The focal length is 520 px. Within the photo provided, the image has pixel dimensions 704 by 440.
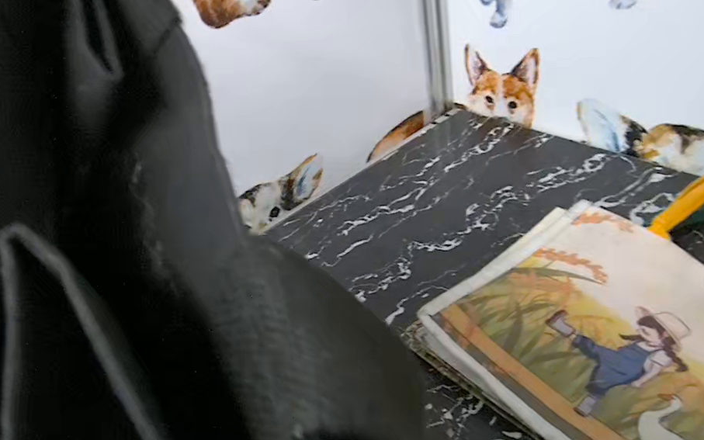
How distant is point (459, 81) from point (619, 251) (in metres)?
0.452

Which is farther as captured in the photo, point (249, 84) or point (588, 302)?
point (249, 84)

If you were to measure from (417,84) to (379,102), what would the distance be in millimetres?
76

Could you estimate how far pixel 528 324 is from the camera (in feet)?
1.798

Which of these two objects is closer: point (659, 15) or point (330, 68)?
point (659, 15)

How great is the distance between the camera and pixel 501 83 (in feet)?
2.956

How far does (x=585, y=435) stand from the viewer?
452 millimetres

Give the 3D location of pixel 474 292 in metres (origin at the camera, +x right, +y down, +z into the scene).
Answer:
(0.125, 0.076, 0.582)

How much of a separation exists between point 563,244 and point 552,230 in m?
0.026

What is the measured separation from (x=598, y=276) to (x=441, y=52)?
501 millimetres

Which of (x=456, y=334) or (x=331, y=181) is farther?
(x=331, y=181)

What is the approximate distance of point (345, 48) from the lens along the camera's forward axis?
881 mm

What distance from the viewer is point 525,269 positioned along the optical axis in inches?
23.84

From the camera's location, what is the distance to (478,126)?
935 mm

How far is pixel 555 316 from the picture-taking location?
554mm

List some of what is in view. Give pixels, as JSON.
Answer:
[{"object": "bag", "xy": [85, 312]}]

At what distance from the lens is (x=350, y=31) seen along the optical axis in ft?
2.876

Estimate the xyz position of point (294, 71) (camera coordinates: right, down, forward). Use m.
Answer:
(-0.098, -0.211, 0.846)
